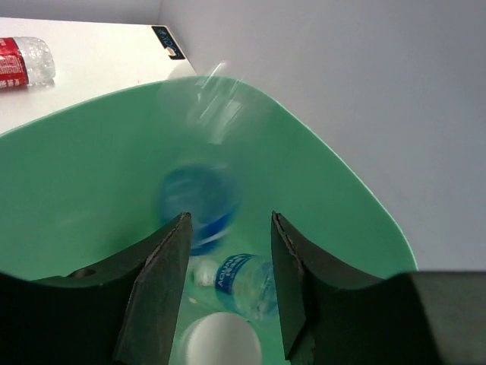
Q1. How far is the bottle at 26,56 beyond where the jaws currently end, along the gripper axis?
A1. 0.318 m

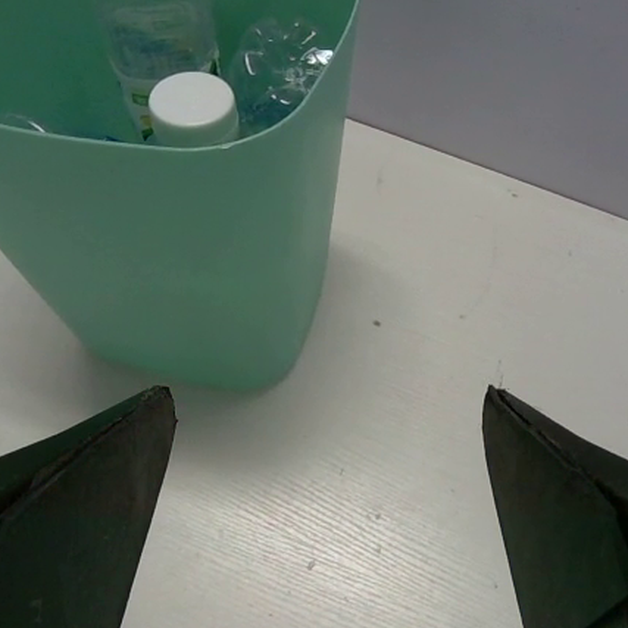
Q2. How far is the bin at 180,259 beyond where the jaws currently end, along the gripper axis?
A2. 0.122 m

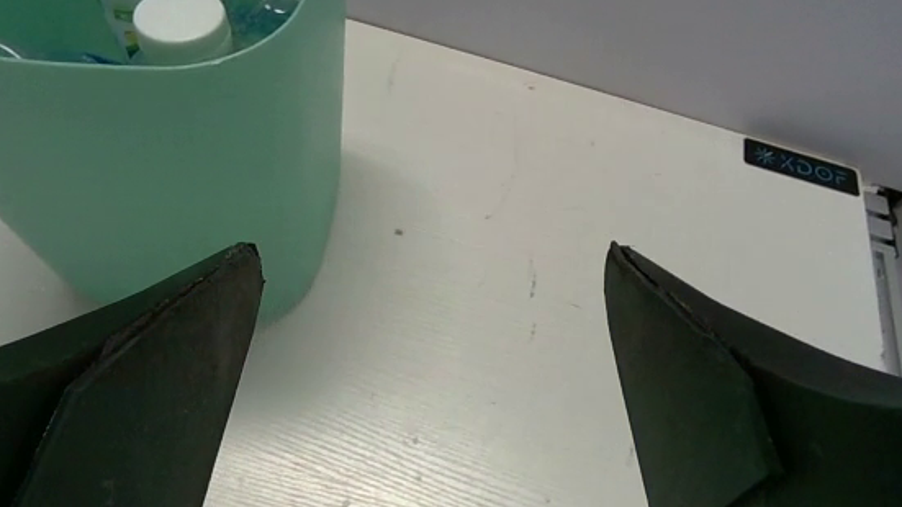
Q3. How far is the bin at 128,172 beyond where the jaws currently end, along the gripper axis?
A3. 0.099 m

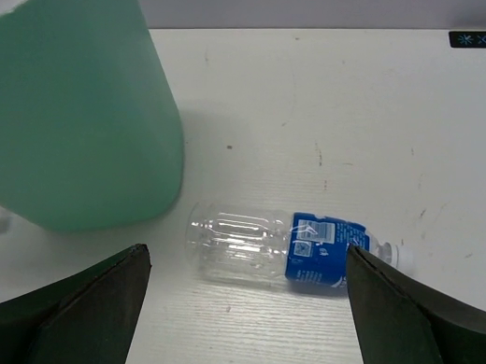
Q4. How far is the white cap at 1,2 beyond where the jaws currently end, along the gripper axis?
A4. 0.171 m

